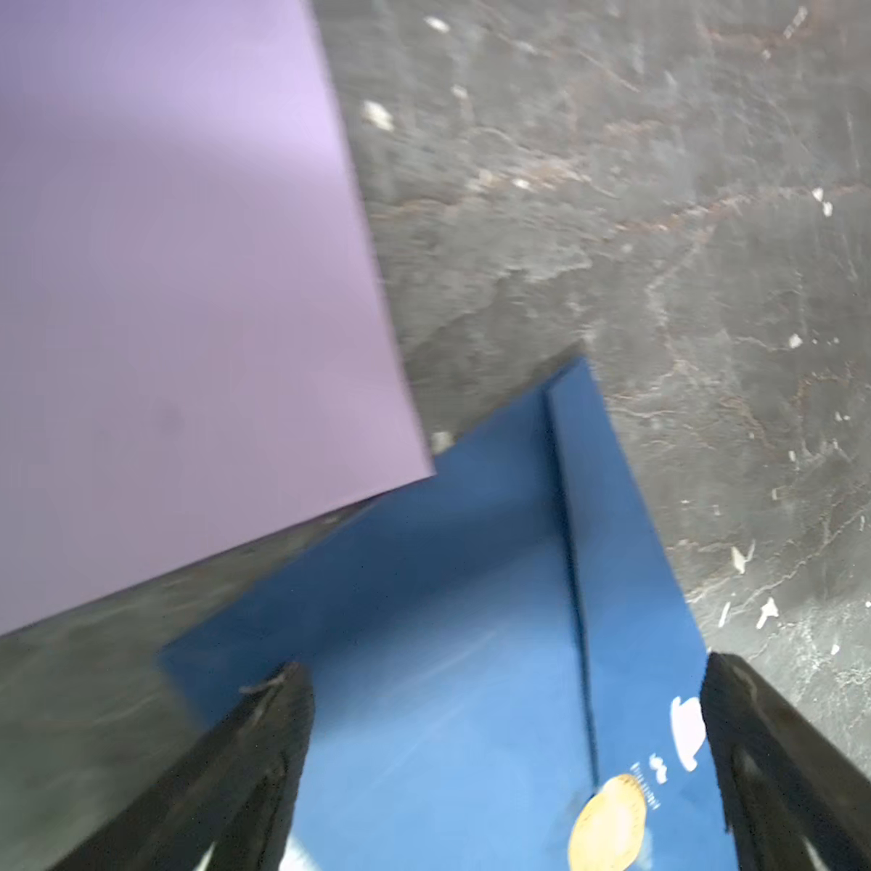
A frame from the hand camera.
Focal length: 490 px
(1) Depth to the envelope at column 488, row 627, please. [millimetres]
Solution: about 120 millimeters
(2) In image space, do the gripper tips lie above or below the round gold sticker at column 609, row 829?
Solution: above
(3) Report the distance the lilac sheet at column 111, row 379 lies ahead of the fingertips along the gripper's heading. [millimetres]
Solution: about 16 millimeters
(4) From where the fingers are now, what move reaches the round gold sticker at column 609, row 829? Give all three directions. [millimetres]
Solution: right 28 millimeters, down 71 millimeters, forward 11 millimeters
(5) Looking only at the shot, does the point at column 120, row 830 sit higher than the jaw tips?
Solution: no
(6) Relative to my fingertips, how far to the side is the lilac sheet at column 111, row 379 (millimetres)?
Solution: left 69 millimeters
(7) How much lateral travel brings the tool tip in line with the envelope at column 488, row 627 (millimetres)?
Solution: left 5 millimeters
